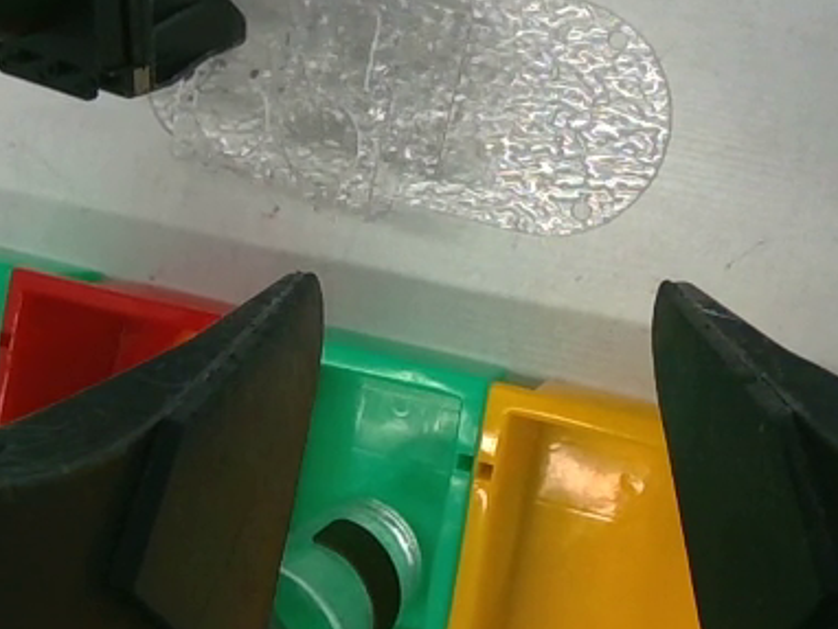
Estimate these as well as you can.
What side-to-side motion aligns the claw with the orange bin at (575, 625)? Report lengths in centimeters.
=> 3.9 right
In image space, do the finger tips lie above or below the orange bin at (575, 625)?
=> above
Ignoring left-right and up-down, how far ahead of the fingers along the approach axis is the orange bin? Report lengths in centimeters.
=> 2.3
